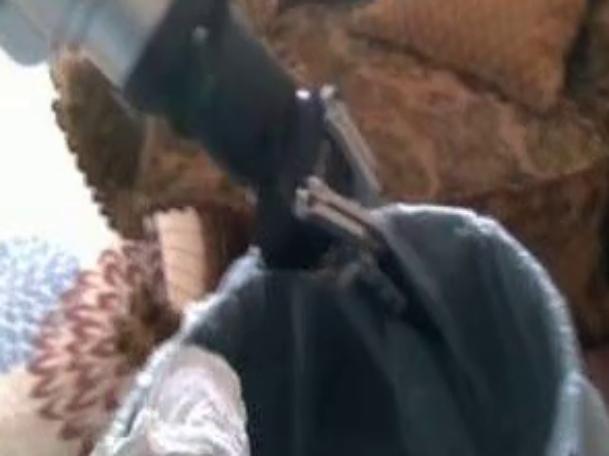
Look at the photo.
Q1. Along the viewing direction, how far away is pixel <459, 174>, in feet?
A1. Somewhere near 3.5 feet.

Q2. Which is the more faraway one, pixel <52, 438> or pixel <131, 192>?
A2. Pixel <52, 438> is the more distant one.

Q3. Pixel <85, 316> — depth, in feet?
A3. Depth: 5.0 feet.

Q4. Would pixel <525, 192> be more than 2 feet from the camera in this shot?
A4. Yep

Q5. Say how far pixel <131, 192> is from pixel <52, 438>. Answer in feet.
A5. I get 1.9 feet.

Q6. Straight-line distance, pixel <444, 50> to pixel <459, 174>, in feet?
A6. The distance is about 0.9 feet.

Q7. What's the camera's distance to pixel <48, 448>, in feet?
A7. The camera is 4.3 feet from pixel <48, 448>.

